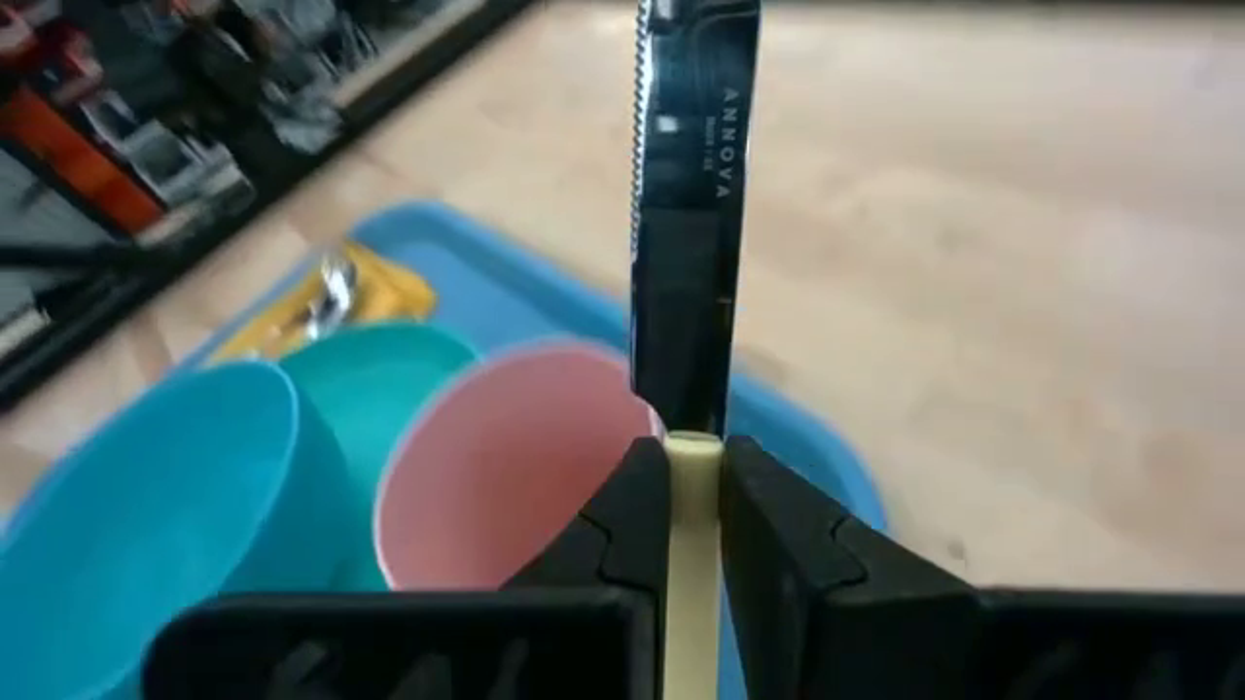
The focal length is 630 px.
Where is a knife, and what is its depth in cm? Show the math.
Position in the image: (685, 214)
Edges: (633, 214), (742, 218)
Size in pixels = sqrt((742 - 633)^2 + (218 - 214)^2) = 109 px
Physical size ≈ 1.4 cm
Depth = focal length * physical size / size in pixels = 630 * 1.4 / 109 = 8.1 cm
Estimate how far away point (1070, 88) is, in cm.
33.9
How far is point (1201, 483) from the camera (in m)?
0.20
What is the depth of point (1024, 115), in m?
0.34
